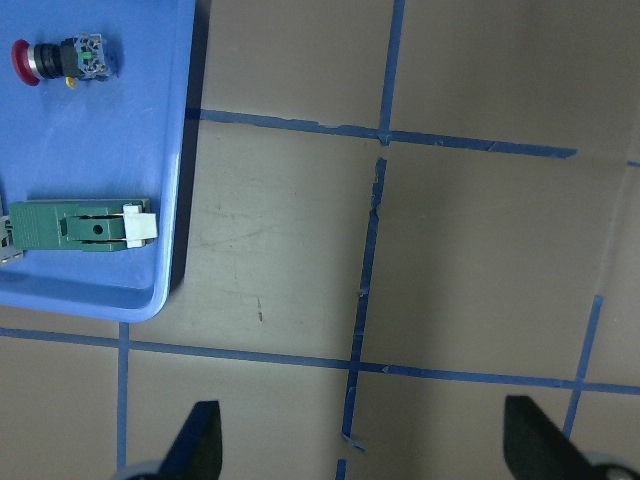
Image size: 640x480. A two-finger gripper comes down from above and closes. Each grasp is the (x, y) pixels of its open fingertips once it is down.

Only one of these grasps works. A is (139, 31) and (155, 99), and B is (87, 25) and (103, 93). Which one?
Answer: B

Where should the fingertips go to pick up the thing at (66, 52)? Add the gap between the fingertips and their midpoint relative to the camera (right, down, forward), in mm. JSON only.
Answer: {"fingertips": [[68, 31], [79, 102]], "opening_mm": 61, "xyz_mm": [-224, -157, 416]}

